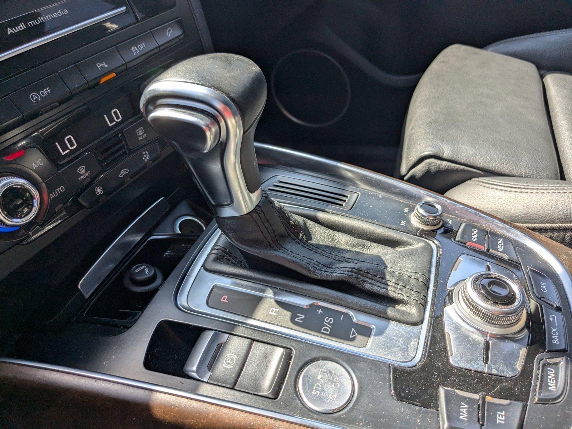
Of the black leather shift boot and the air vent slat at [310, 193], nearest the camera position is the black leather shift boot.
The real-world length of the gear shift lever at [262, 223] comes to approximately 22.0 cm.
